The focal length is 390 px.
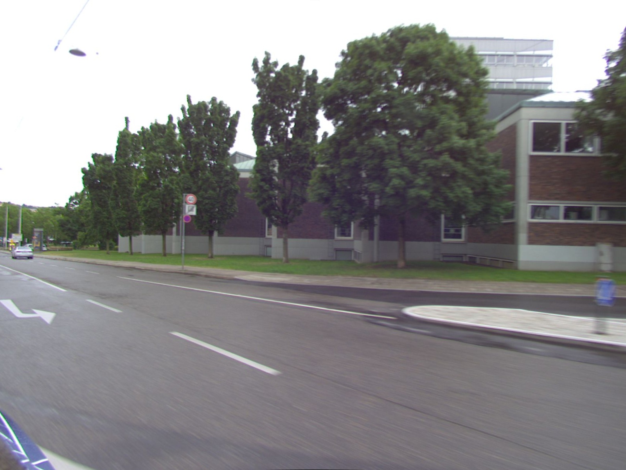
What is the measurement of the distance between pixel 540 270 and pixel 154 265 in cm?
2577

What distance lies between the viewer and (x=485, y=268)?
19826 mm

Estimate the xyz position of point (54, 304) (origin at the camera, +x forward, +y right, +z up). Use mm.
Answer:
(10072, -6606, -1738)

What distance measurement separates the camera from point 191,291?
44.9 feet

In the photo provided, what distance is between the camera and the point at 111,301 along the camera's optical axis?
10.7m

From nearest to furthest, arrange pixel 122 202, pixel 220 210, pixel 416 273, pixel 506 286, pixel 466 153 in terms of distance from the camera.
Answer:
pixel 506 286 < pixel 466 153 < pixel 416 273 < pixel 220 210 < pixel 122 202

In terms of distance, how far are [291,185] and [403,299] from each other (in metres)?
17.7

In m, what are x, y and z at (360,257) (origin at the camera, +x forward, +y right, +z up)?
(28.55, 3.46, -1.61)

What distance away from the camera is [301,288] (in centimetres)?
1478

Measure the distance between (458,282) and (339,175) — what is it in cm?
895

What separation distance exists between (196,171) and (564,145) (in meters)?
27.1

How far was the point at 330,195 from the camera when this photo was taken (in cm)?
1991

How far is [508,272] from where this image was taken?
1764cm

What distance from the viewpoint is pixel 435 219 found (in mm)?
21756

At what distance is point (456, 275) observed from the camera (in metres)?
16.7

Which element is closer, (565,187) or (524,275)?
(524,275)

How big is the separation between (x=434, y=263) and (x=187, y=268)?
53.4 ft

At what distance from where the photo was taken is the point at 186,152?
34.3 metres

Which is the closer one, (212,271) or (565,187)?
(565,187)

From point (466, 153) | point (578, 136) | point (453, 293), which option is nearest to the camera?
point (453, 293)

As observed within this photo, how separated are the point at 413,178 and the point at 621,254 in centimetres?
1184

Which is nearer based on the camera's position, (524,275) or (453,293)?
(453,293)

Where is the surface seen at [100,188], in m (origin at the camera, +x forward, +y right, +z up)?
(55.66, -30.13, 6.41)
